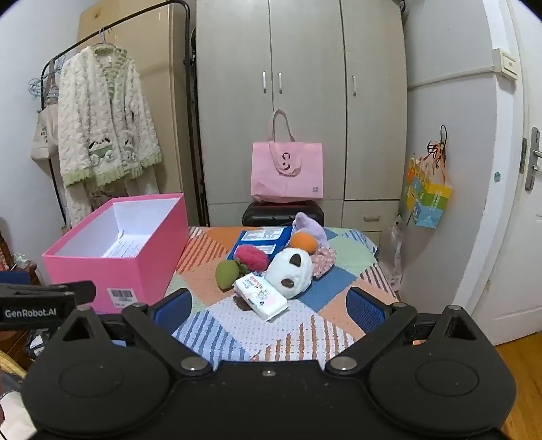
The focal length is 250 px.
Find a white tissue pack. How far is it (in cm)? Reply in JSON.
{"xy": [260, 295], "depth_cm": 36.9}
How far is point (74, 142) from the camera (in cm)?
70.6
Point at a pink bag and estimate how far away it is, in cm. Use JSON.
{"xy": [287, 170], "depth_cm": 108.9}
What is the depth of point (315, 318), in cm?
35.4
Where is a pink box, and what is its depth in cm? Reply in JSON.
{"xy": [128, 246], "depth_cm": 55.3}
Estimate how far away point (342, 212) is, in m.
1.311
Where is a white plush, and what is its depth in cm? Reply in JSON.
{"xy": [288, 274], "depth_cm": 37.3}
